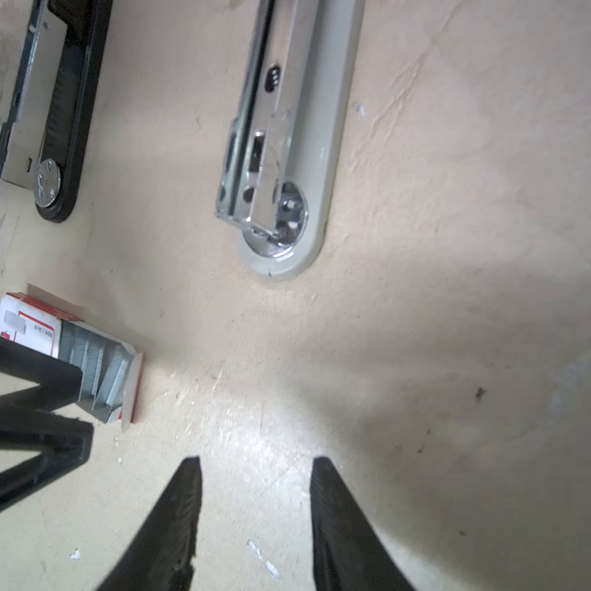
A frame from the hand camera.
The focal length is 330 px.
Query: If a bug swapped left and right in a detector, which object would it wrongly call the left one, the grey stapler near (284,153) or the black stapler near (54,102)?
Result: The grey stapler
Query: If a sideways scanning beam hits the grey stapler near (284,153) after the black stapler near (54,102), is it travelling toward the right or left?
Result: Right
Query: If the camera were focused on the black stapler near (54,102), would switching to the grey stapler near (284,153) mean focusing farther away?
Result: No
